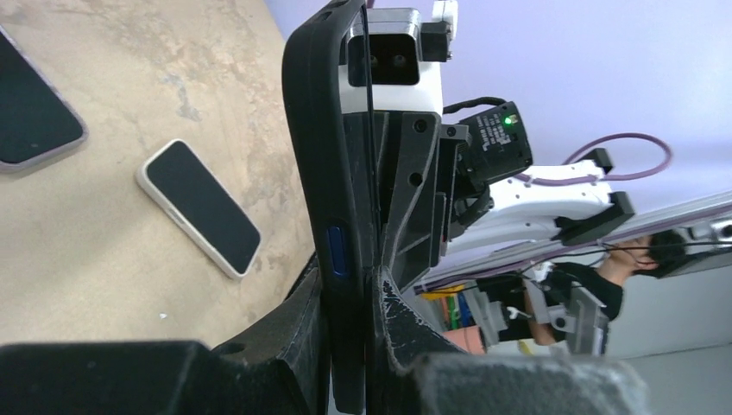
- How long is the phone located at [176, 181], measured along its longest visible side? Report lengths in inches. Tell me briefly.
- 5.9 inches or so.
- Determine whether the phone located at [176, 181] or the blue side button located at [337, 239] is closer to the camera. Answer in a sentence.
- The blue side button sits closer.
